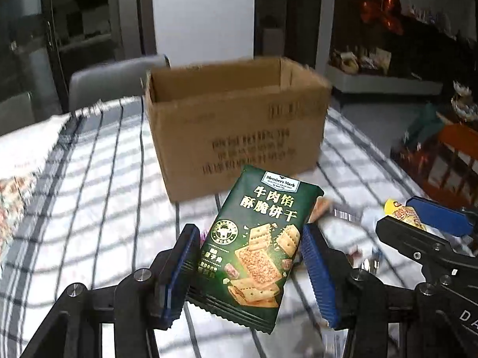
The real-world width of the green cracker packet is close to 1.7 inches.
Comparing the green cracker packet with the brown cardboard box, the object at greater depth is the brown cardboard box.
